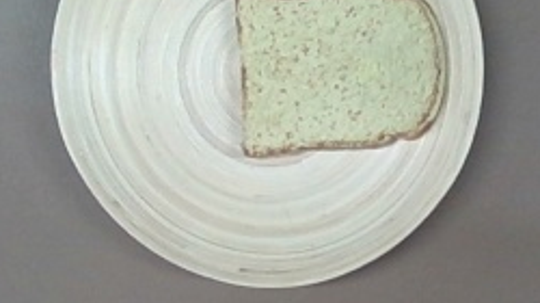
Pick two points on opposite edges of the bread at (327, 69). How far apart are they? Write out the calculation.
Physical size ≈ 14.2 cm
Opposite edges: (243, 74), (444, 63)
Size in the image = √((444 − 243)² + (74 − 63)²) = 201 px
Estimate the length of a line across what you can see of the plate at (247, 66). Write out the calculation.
Physical size ≈ 30.0 cm
Opposite edges: (52, 66), (480, 66)
Size in the image = 480 − 52 = 428 px
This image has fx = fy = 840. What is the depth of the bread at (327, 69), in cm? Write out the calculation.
Distance = focal length × physical size ÷ size in the image = 840 × 14.2 ÷ 201 = 59.3 cm
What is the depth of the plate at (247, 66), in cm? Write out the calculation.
Distance = focal length × physical size ÷ size in the image = 840 × 30.0 ÷ 428 = 58.9 cm
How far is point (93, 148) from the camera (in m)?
0.605
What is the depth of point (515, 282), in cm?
64.2
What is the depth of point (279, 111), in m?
0.600
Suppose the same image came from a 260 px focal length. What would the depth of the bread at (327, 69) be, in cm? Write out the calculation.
Distance = focal length × physical size ÷ size in the image = 260 × 14.2 ÷ 201 = 18.4 cm
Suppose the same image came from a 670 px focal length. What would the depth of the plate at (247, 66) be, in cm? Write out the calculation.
Distance = focal length × physical size ÷ size in the image = 670 × 30.0 ÷ 428 = 47.0 cm
